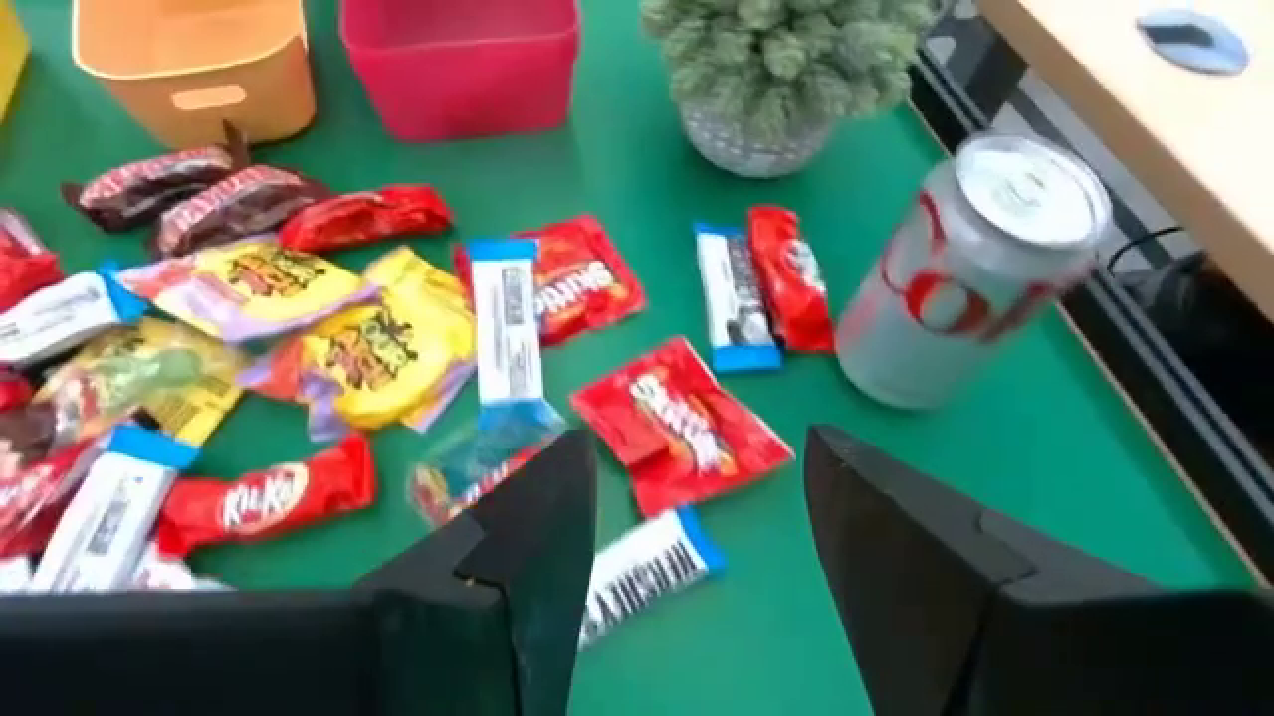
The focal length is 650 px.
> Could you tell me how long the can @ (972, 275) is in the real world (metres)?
0.127 m
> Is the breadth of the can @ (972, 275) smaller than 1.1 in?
No
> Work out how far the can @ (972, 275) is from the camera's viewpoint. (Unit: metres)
0.231 m
